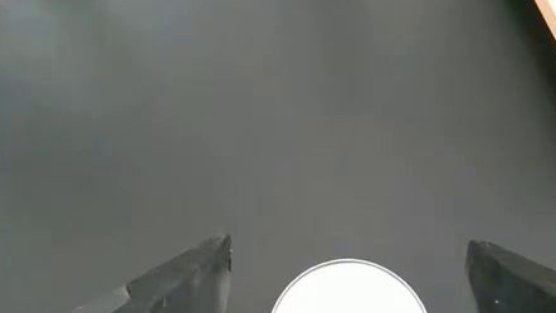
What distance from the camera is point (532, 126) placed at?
28.4 cm

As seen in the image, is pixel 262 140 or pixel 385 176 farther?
pixel 262 140

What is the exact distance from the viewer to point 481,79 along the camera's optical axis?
0.31 m

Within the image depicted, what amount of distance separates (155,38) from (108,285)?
23.0 centimetres

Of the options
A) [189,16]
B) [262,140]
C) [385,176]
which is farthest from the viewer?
[189,16]

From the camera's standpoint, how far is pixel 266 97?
33.7 cm

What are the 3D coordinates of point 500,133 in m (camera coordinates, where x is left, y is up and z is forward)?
(-0.162, 0.017, 0.285)

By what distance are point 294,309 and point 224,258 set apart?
128mm

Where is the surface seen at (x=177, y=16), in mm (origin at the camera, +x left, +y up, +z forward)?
(94, 132, 407)

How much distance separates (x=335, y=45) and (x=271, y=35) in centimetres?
5.9

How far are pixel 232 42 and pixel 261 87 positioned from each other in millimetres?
63

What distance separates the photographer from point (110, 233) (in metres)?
0.29

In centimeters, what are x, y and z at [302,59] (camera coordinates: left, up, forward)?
(-2.2, 8.2, 35.3)

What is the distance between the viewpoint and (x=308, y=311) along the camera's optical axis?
0.21 m

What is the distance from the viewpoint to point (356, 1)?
38.2 centimetres

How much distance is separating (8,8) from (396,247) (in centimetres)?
45.5

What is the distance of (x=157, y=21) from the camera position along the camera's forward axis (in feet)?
1.33

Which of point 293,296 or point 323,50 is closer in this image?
point 293,296

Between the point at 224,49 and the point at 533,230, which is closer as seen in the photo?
the point at 533,230

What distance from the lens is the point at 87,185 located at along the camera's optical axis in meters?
0.32

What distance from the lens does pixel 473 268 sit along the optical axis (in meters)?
0.10

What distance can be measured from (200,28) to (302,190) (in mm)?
199

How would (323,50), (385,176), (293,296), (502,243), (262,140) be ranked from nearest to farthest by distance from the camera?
(293,296), (502,243), (385,176), (262,140), (323,50)
